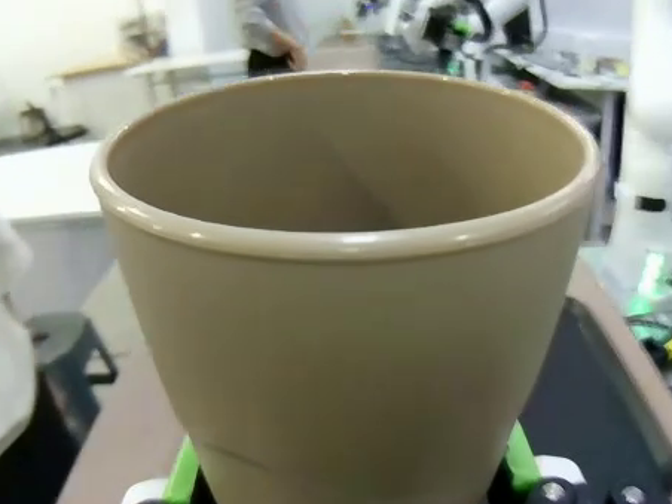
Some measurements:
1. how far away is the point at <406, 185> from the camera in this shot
12.0 cm
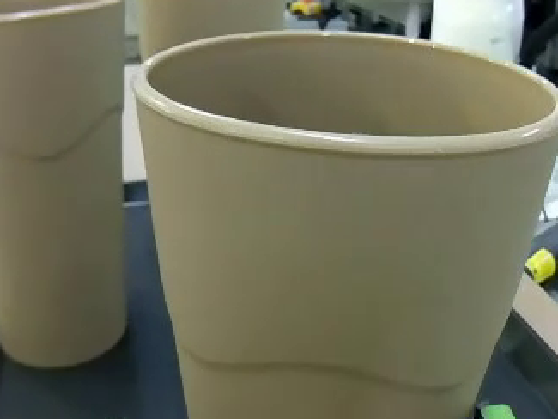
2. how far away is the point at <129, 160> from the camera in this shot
49.7 cm
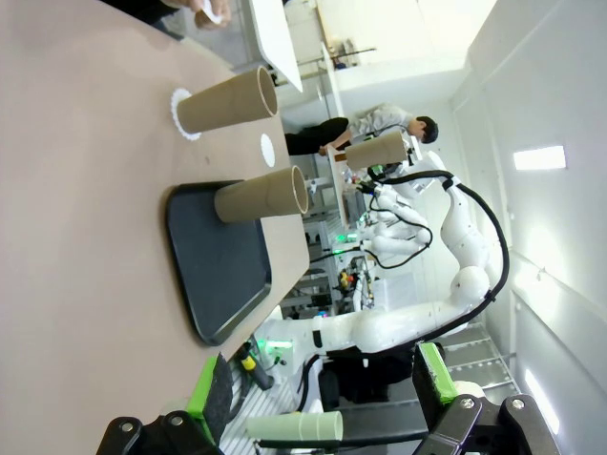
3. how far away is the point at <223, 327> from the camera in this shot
57.7 cm
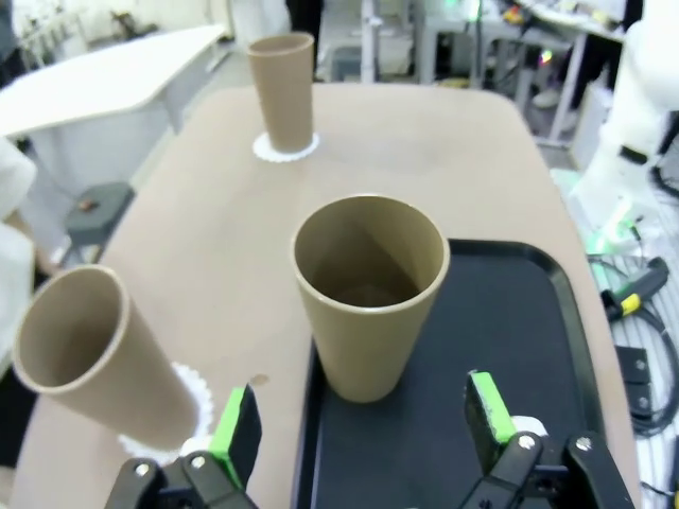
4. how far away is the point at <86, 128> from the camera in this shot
170.4 cm
